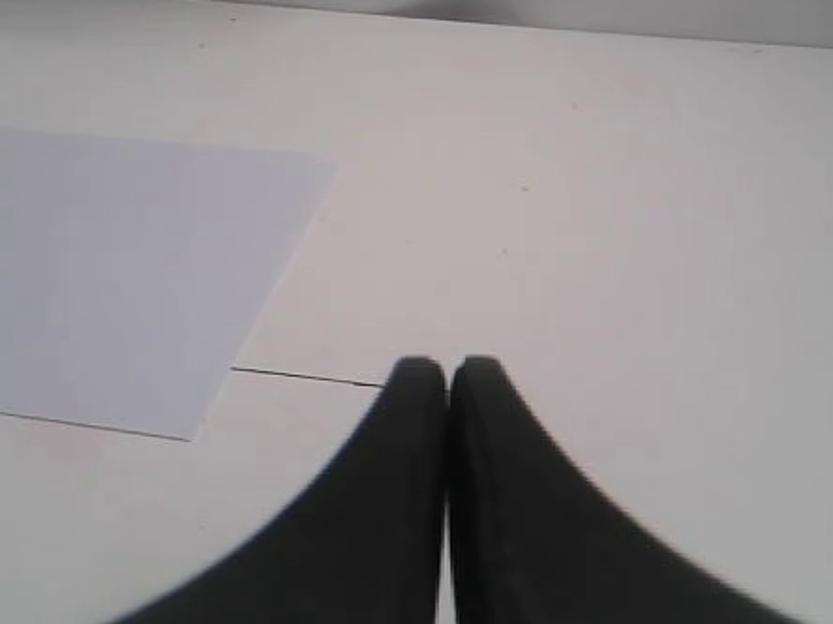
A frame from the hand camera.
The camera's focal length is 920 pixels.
Does reaching the paper located at column 29, row 274 mean moving the hand left or right?
left
How much more must the gripper move forward for its fingers to be level with the paper located at column 29, row 274?
0.290 m
